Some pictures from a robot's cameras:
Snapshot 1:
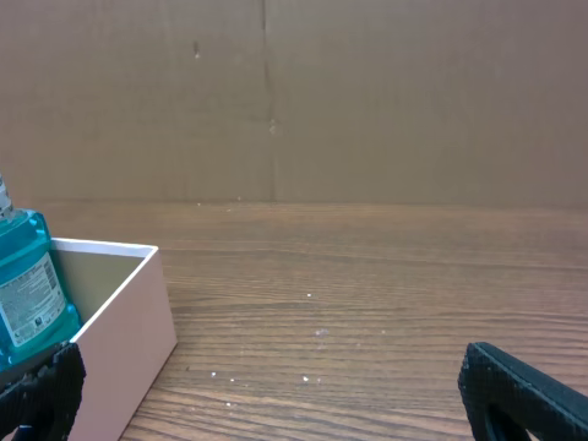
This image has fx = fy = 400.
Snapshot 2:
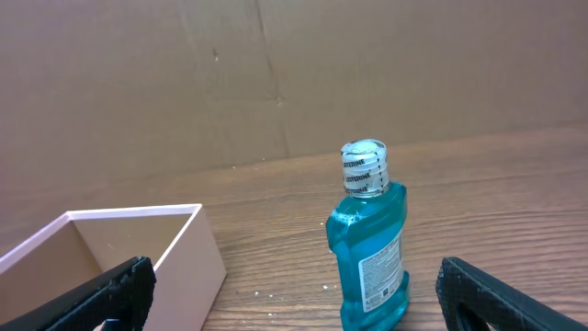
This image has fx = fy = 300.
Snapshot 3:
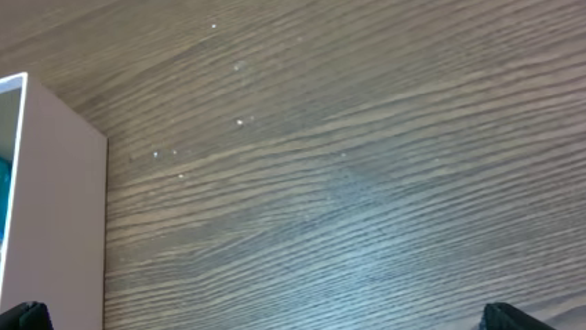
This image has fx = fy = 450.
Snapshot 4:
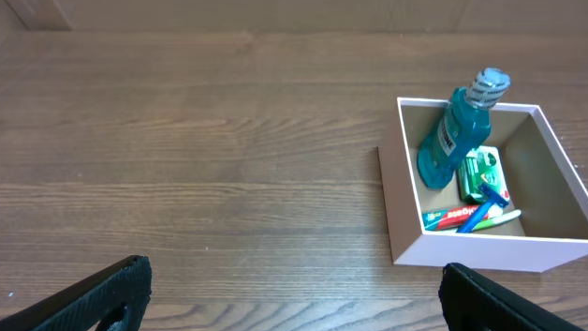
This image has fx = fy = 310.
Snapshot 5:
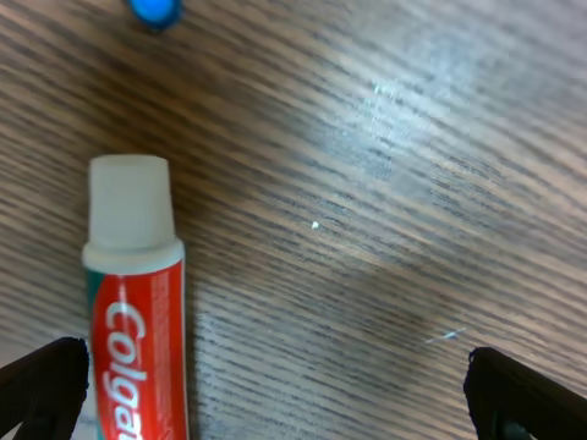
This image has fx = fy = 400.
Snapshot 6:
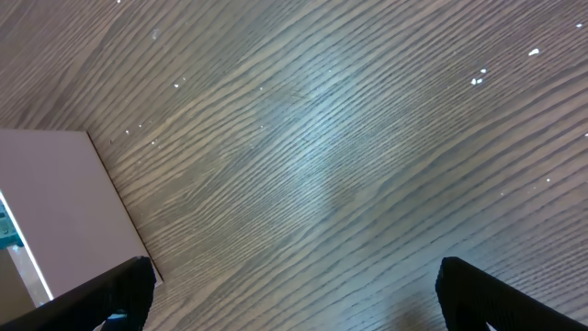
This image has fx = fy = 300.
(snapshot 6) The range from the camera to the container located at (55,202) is 254 millimetres.
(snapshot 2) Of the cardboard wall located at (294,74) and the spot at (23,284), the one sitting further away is the cardboard wall located at (294,74).
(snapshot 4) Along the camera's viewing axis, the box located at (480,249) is 316 millimetres out.
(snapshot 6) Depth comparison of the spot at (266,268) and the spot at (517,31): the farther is the spot at (266,268).
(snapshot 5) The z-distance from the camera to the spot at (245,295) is 106 millimetres.
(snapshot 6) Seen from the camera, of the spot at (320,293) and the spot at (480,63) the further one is the spot at (320,293).
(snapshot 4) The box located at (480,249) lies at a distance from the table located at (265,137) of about 321 millimetres.
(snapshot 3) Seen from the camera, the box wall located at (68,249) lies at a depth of 292 millimetres.
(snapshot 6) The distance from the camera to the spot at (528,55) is 222 millimetres.
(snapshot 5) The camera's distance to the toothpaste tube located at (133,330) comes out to 87 millimetres.
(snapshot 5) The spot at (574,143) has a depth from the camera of 102 millimetres.
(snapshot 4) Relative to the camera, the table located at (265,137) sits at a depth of 482 millimetres.
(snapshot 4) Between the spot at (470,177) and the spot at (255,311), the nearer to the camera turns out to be the spot at (255,311).
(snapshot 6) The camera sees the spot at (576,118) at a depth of 218 millimetres.
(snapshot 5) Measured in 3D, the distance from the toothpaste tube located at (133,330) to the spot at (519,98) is 106 millimetres.
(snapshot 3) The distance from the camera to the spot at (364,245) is 303 millimetres.
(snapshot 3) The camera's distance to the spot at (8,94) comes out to 306 millimetres.
